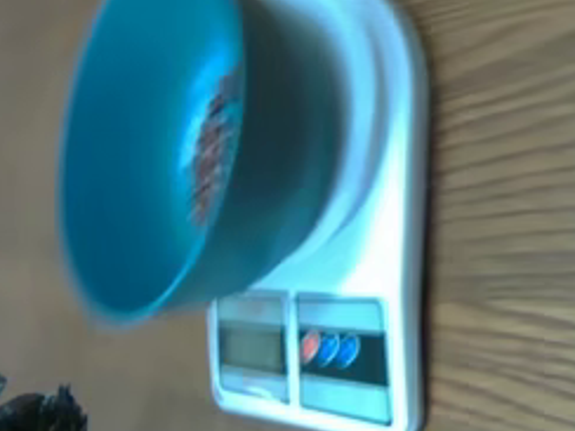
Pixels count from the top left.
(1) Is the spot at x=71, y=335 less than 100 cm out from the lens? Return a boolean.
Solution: true
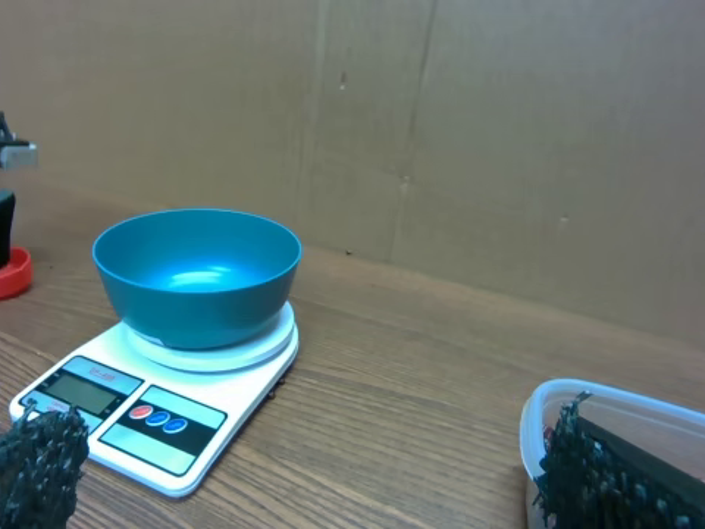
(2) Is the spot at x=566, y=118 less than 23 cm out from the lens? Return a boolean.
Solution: false
